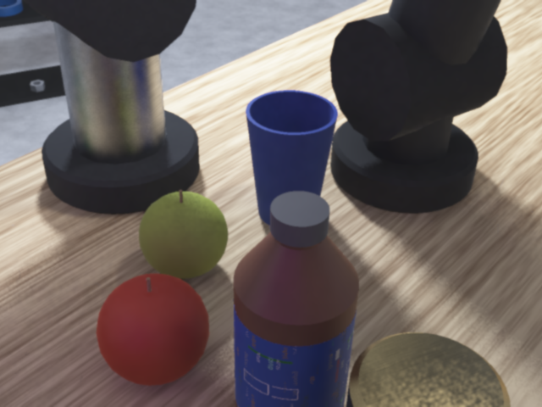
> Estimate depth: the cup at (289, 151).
About 532 mm
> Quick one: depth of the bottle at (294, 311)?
About 351 mm
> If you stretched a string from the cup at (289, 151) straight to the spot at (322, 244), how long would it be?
About 188 mm
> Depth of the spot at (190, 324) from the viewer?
About 428 mm
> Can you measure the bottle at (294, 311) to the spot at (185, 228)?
About 170 mm
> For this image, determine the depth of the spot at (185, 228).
About 499 mm
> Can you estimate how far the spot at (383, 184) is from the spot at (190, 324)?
About 239 mm
